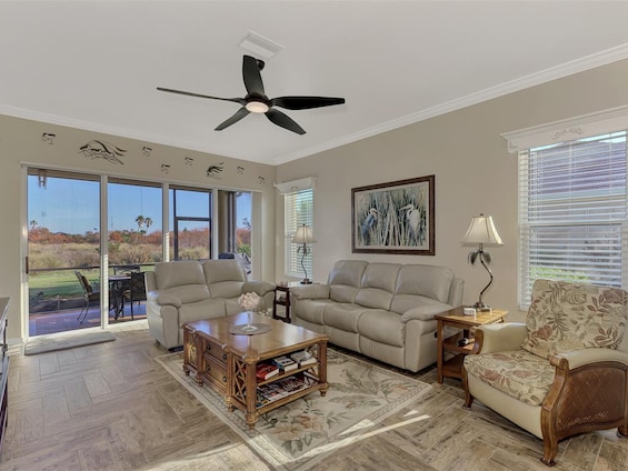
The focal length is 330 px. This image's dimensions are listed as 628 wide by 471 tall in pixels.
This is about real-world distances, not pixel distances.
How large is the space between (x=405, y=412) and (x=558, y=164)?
8.88ft

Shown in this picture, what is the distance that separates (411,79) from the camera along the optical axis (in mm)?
3302

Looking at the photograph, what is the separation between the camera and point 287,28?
2.53 meters

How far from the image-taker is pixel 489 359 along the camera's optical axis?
233 cm

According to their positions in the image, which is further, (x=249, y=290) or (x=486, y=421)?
(x=249, y=290)

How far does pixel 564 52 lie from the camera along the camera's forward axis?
2.79 metres

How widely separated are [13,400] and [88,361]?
852 millimetres

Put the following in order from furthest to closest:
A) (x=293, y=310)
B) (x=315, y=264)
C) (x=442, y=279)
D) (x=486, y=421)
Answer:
(x=315, y=264)
(x=293, y=310)
(x=442, y=279)
(x=486, y=421)

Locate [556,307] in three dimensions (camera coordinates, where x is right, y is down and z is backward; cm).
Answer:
(189, 56, -248)

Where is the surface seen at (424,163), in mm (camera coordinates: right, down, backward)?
(1428, -926, -4172)

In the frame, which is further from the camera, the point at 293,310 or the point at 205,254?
the point at 205,254

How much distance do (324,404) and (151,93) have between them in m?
3.69

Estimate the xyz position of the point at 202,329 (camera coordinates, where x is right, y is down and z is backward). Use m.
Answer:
(-1.01, 0.86, -3.03)

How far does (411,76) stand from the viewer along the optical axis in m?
3.24

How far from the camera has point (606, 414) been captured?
2.05 m

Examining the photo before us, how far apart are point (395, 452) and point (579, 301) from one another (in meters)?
1.74

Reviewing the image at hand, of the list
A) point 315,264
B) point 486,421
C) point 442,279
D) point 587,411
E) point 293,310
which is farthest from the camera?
point 315,264

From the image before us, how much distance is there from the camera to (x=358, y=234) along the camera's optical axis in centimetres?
499

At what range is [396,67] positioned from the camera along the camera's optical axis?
121 inches

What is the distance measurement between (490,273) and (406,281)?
92 centimetres

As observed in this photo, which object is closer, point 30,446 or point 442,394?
point 30,446

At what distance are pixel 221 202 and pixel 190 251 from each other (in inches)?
42.6

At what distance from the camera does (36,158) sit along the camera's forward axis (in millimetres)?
4372
